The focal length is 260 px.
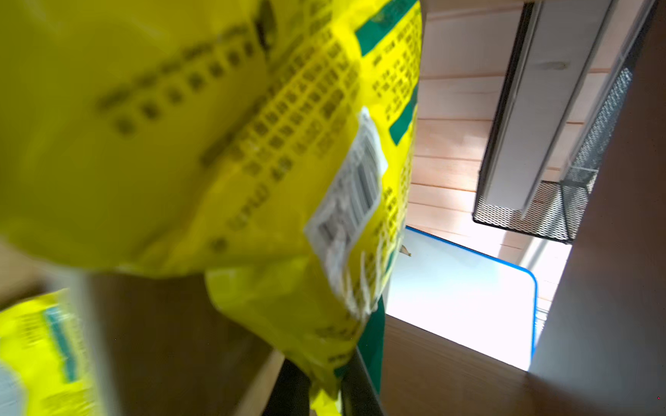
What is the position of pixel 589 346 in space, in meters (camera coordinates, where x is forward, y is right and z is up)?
(0.176, 0.168, -0.085)

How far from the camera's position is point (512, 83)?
23.9 cm

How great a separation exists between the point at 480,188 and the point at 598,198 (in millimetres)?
138

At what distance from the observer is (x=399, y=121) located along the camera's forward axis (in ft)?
0.28

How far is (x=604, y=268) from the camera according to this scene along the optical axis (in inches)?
6.74

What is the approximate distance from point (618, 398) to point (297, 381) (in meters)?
0.18

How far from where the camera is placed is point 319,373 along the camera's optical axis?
70mm

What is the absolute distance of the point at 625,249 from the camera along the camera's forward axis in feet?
0.51

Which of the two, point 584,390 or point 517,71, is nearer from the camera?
point 584,390

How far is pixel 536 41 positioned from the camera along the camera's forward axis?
21.0 cm

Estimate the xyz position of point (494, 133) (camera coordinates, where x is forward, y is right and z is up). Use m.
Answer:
(0.283, 0.176, 0.077)

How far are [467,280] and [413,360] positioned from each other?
0.628ft

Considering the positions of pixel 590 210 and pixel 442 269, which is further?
pixel 442 269

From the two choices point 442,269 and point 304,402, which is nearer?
point 304,402

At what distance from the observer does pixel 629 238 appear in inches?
6.01

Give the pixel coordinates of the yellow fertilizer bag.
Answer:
(211, 132)

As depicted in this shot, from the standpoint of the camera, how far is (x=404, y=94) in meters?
0.09

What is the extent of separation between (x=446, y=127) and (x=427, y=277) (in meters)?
0.24
